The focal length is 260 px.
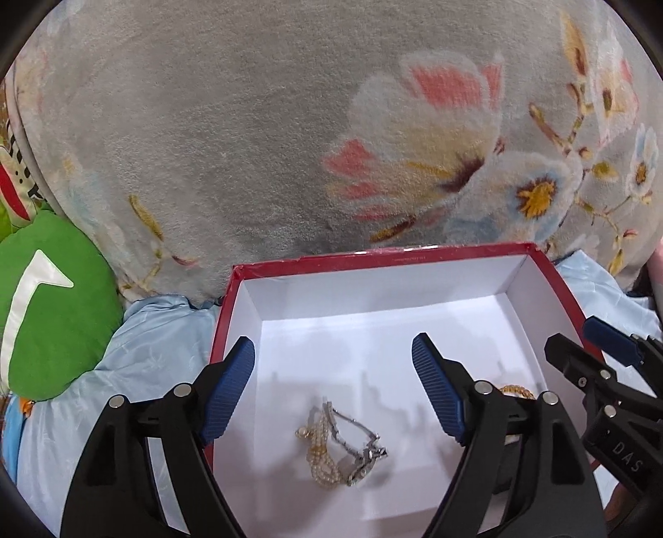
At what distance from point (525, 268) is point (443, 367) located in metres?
0.247

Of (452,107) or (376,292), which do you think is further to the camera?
(376,292)

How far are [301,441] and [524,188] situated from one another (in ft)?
1.165

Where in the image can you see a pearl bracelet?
(317, 451)

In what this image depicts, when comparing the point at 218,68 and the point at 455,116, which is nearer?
the point at 218,68

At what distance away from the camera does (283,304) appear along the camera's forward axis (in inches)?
10.23

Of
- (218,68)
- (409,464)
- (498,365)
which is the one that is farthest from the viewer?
(498,365)

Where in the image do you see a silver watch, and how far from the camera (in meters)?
(361, 439), 0.184 meters

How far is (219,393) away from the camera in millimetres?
76

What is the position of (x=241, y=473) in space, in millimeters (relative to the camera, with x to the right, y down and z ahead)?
(-72, 163, 145)

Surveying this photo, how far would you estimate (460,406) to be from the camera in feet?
0.216

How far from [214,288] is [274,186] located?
0.591ft

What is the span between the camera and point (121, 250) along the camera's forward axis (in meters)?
0.278

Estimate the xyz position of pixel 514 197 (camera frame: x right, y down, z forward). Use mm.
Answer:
(216, -84, 237)

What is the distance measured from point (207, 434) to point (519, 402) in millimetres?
103

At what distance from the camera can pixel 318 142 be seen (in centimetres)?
20.0

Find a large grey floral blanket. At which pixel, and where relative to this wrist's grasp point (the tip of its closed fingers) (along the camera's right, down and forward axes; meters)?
[290,124], offset (-0.034, -0.155, 0.056)

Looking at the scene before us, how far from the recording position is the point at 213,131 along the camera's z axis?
185mm

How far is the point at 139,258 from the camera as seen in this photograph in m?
0.288

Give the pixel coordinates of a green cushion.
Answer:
(50,306)

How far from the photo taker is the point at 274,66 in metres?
0.146
